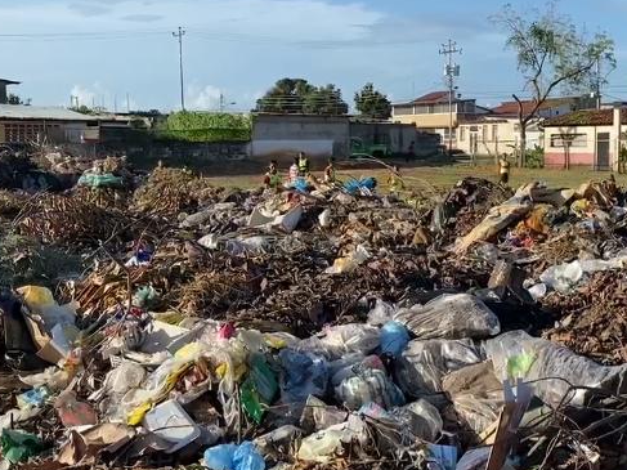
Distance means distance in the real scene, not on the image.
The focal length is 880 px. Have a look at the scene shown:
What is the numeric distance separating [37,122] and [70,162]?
615 inches

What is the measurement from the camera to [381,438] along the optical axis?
396cm

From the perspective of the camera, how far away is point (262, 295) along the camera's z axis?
6.83 m

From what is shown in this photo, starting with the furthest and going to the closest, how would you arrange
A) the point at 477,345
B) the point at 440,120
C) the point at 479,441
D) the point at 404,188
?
the point at 440,120
the point at 404,188
the point at 477,345
the point at 479,441

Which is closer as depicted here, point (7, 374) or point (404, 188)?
point (7, 374)

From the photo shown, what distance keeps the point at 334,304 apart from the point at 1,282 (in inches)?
125

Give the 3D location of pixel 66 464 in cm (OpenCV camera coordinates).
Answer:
(-117, 109, 425)

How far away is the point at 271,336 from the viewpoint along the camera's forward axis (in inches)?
209

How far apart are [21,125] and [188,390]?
1301 inches

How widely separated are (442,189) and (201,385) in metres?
11.0

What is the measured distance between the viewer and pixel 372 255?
327 inches

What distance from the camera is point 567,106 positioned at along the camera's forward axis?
5794 centimetres

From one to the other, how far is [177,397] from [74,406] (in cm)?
61

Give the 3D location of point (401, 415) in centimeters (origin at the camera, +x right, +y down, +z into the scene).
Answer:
(42, 86, 422)

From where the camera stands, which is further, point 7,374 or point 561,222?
point 561,222

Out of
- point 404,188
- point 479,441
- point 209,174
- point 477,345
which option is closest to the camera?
point 479,441

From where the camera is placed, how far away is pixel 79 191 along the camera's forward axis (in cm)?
1385

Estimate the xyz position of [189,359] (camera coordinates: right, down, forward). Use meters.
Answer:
(-0.66, 0.66, 4.74)

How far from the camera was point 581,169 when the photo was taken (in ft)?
118

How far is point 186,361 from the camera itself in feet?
15.6

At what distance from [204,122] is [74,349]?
37034 millimetres

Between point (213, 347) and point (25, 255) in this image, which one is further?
point (25, 255)

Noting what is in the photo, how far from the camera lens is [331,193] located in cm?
1322
